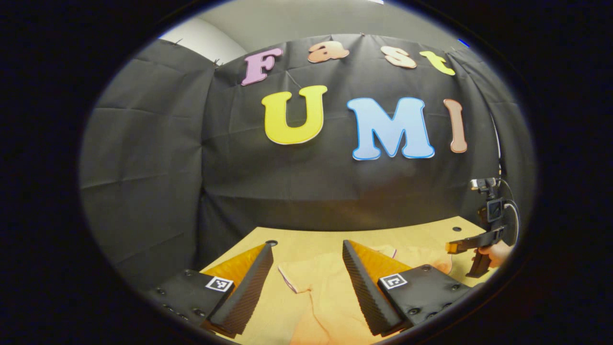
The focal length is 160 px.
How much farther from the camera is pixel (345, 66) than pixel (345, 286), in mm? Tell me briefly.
The front-to-back separation from pixel (345, 286) back to pixel (345, 66) is 297 millimeters.
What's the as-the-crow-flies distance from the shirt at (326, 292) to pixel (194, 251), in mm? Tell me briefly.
Measured point to point, the shirt at (326, 292) and pixel (194, 251) are 871 millimeters apart.
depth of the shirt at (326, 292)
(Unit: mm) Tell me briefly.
Measured from the camera, the shirt at (326, 292) is 301 millimeters away.
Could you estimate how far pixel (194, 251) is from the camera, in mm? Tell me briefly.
The estimated depth of pixel (194, 251) from the camera is 670 millimeters.
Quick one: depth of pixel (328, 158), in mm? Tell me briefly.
In this image, the depth of pixel (328, 158) is roughly 670 millimeters.
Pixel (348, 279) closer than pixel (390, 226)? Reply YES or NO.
YES
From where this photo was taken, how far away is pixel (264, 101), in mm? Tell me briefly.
Seen from the camera, pixel (264, 101) lies at a depth of 723 millimeters.
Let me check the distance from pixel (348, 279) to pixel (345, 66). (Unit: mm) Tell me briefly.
The estimated distance from pixel (345, 66) to pixel (348, 279) is 1063 millimeters.
